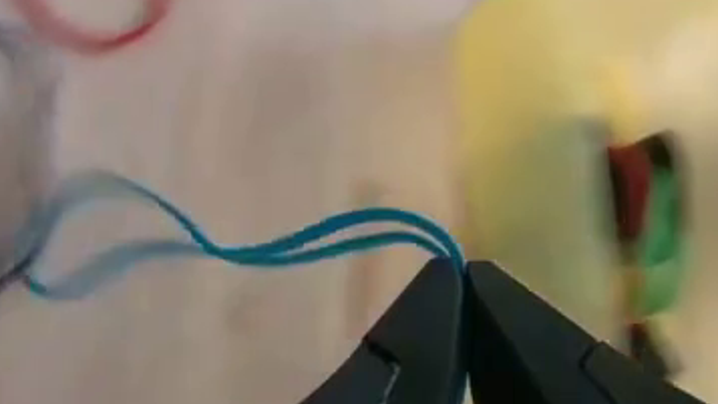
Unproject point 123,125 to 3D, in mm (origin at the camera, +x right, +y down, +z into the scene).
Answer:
(-64, -21, 184)

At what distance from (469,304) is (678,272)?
0.669 ft

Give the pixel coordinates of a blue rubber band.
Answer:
(258,254)

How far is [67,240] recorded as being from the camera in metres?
0.171

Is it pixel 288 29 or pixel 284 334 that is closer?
pixel 284 334

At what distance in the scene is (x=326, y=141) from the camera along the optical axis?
0.705 ft

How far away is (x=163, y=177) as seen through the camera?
0.186 meters

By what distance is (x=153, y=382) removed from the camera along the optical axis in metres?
0.172

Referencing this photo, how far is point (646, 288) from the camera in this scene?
250 millimetres

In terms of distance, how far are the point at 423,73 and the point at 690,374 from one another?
0.555 ft

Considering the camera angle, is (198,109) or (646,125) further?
(646,125)

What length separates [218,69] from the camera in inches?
7.96

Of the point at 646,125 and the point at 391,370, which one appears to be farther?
the point at 646,125

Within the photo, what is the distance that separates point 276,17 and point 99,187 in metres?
0.080

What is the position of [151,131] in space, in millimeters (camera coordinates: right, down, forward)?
(-57, -20, 187)

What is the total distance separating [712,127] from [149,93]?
22.6cm

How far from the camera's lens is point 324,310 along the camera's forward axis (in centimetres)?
20.0

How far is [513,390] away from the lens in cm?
7.8
